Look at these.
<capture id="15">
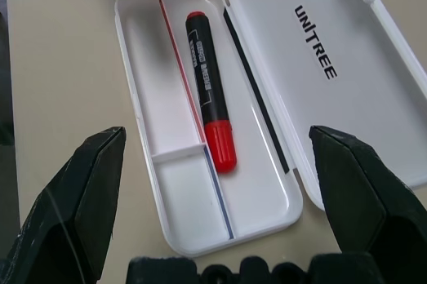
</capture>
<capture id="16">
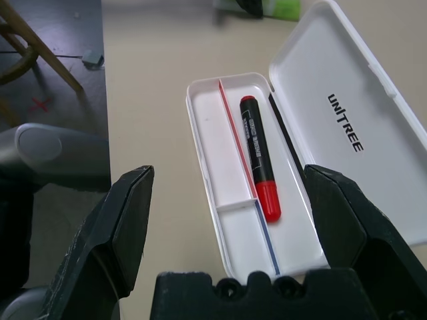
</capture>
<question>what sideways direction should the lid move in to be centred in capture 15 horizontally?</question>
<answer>Left</answer>
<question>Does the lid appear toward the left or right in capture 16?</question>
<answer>Right</answer>
